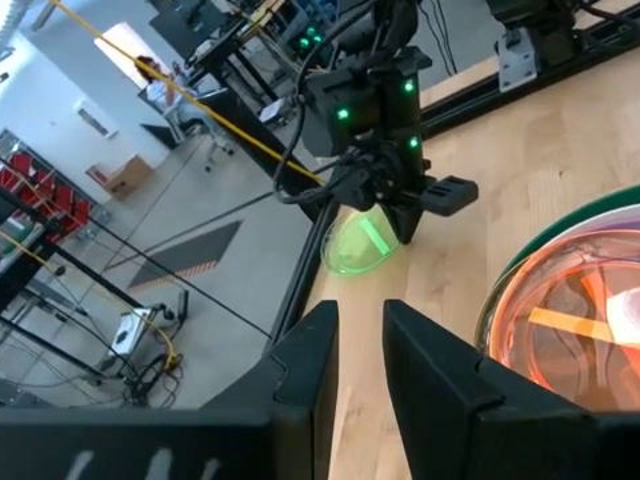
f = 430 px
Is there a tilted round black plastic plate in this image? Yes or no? no
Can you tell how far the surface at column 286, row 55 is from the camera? 426.9 cm
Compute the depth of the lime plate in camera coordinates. 61.3 cm
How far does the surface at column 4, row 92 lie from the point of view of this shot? 524.7 cm
